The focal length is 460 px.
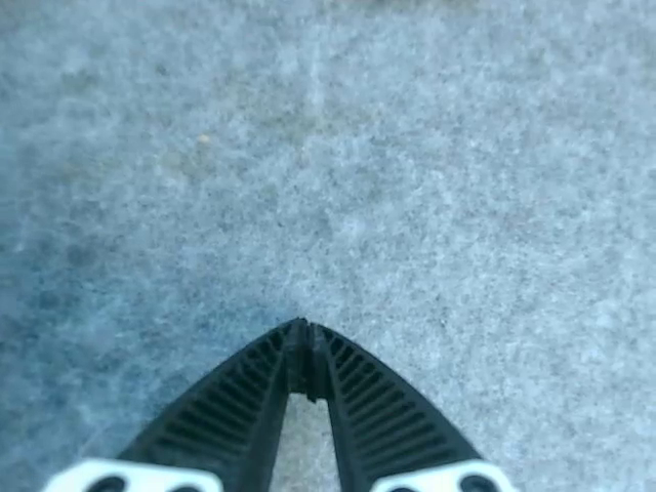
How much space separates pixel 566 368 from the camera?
0.444 feet

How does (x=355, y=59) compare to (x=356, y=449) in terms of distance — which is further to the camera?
(x=355, y=59)

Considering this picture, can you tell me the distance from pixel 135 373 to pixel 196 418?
0.139 ft

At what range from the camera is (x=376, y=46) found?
0.133m

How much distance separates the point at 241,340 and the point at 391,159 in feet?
0.216

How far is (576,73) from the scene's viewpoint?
0.141 meters

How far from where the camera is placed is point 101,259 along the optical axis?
4.80 inches

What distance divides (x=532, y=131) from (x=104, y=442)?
0.146 metres

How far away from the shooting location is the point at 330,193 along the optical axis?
13.1 centimetres

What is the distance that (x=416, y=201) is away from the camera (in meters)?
0.133

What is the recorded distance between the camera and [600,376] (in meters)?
0.136

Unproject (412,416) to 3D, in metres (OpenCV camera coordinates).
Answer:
(0.014, 0.033, 0.089)

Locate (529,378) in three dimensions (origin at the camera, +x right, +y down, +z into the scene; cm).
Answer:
(5.5, 3.8, 13.4)

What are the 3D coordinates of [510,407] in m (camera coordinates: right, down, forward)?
(0.049, 0.046, 0.133)

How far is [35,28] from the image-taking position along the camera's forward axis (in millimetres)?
122

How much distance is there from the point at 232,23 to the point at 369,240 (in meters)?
0.071

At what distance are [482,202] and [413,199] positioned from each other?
0.021m

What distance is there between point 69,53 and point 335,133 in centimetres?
7.4

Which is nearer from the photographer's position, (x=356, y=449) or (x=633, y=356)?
(x=356, y=449)

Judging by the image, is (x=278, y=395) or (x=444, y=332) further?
(x=444, y=332)

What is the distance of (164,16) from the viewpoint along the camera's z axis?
0.413ft
